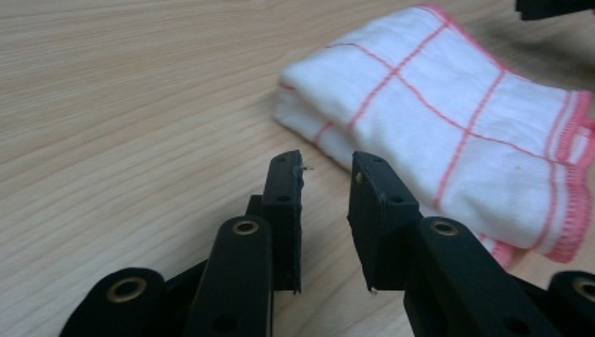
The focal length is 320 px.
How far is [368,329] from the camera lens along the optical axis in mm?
110

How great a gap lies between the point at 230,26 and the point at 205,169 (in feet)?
0.365

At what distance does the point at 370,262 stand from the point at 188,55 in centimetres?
15.3

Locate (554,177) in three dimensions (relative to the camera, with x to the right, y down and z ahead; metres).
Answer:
(0.107, 0.004, 0.130)

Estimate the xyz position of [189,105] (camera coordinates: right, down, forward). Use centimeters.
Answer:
(-5.3, -3.1, 15.5)

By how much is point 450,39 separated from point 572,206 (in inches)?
4.64

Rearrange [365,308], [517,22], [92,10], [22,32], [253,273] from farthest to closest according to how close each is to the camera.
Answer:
[517,22], [92,10], [22,32], [365,308], [253,273]

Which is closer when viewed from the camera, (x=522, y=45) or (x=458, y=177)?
(x=458, y=177)

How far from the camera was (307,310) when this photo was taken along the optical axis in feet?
0.359

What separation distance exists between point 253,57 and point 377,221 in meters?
0.143

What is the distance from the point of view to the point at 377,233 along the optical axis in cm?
7.5

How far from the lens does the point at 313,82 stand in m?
0.137

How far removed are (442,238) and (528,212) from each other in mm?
80

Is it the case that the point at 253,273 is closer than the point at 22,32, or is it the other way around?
the point at 253,273

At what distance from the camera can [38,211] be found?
11.2 cm

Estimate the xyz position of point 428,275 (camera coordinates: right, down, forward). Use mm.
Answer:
(26, 21, 61)

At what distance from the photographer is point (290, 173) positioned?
90 millimetres

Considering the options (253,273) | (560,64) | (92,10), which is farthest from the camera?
(560,64)

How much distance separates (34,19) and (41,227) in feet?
0.434

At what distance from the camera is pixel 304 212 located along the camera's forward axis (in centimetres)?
13.2

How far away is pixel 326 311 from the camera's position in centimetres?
11.0

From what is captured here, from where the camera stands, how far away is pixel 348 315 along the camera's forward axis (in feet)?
0.364

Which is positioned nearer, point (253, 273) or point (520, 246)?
point (253, 273)
